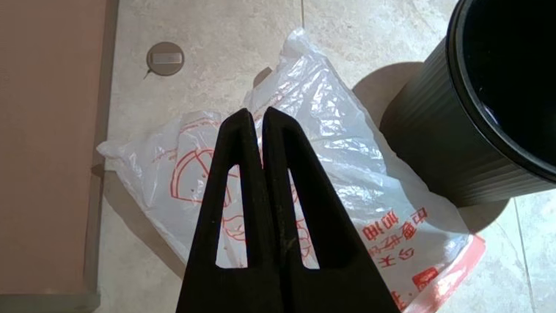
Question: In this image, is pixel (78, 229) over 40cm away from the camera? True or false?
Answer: true

